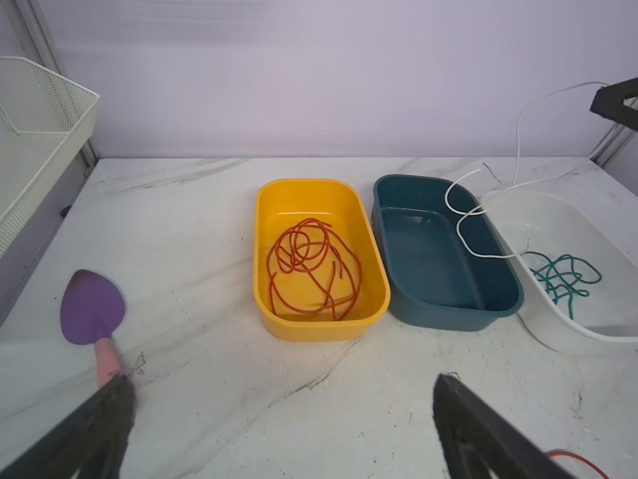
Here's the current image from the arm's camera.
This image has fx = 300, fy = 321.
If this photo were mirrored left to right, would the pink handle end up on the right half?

Yes.

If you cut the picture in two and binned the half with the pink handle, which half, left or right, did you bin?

Left.

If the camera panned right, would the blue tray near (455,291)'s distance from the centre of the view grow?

No.

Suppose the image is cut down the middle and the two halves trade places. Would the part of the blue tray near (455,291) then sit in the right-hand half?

No.

